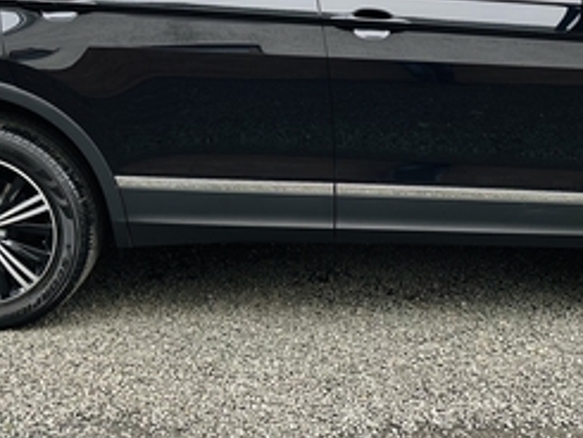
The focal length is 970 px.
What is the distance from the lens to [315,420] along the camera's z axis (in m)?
3.13

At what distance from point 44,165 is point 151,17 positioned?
688 millimetres

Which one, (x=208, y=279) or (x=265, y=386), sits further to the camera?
(x=208, y=279)

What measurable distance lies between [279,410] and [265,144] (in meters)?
0.95

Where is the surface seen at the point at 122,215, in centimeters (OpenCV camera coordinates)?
(-63, -2, 375)

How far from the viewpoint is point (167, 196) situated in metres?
3.69

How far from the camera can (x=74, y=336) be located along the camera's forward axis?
12.4ft

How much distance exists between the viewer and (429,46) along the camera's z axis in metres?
3.35

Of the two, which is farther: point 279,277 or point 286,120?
point 279,277

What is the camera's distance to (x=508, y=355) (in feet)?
11.2

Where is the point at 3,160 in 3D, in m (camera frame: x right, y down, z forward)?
(-1.06, -0.23, 3.71)

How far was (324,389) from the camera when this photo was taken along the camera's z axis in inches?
130

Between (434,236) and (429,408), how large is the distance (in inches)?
27.5

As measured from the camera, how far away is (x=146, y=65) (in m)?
3.52

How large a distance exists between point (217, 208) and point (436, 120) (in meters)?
0.88

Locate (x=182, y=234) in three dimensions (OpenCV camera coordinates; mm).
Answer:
(-408, 51, 3756)

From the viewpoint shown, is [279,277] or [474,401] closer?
[474,401]

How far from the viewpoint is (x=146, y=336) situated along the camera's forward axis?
3.75 meters

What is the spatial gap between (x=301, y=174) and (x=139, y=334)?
33.7 inches

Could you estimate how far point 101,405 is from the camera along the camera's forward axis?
10.9ft

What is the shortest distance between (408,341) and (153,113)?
1.25m
